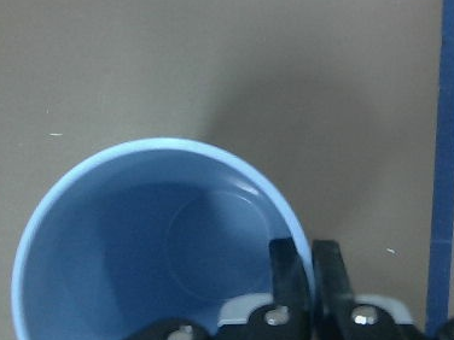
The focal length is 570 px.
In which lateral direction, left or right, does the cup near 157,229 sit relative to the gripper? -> Left, no doubt.
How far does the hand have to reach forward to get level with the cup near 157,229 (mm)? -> Around 66 millimetres to go.
